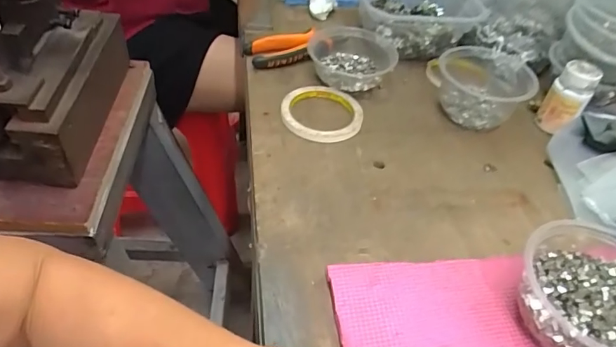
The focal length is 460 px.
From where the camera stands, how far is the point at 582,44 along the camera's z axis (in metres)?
0.557

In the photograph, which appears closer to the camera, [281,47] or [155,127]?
[281,47]

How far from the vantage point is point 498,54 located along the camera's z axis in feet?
2.116

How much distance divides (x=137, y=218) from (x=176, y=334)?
3.167 feet

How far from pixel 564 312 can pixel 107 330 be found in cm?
32.3

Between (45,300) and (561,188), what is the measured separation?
49.6 cm

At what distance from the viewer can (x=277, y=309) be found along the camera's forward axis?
381 millimetres

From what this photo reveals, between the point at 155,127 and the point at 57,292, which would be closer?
the point at 57,292

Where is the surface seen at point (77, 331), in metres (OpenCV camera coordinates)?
(-0.148, 0.101, 0.295)

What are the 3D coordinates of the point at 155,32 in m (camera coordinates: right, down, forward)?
(-0.278, -0.257, 0.839)

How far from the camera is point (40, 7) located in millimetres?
450

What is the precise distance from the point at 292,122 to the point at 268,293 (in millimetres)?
214

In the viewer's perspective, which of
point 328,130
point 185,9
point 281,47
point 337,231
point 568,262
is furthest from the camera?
point 185,9

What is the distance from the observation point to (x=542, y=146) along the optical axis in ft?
1.828

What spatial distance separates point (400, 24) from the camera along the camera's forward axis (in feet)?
2.037

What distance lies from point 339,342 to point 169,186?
55.4 centimetres

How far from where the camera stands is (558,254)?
38.4cm

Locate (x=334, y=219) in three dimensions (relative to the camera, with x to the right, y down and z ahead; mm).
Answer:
(26, 45, 448)

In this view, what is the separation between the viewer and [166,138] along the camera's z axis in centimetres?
74.9

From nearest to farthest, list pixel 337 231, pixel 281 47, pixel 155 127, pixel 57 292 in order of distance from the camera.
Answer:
pixel 57 292, pixel 337 231, pixel 281 47, pixel 155 127

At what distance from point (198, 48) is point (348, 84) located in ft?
1.277

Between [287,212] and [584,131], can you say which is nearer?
[287,212]

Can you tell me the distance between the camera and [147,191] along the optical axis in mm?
849
